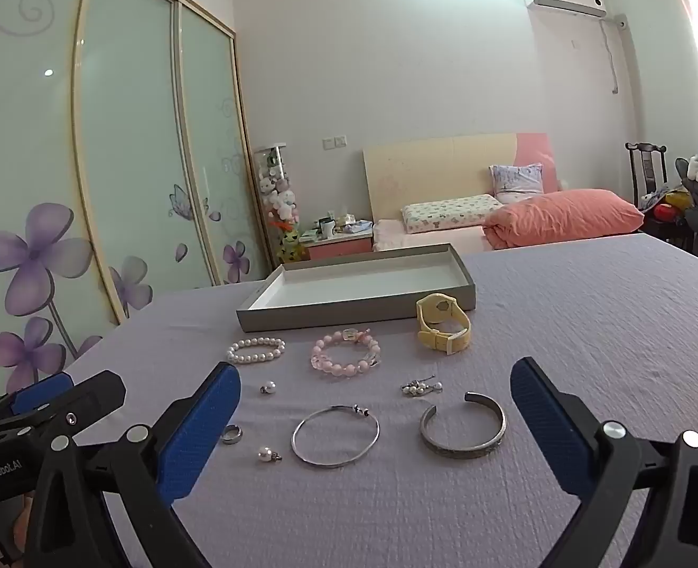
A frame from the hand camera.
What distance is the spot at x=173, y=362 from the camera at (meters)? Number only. 0.40
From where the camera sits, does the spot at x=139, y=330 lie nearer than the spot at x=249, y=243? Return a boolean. True
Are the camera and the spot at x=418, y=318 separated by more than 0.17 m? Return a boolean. True
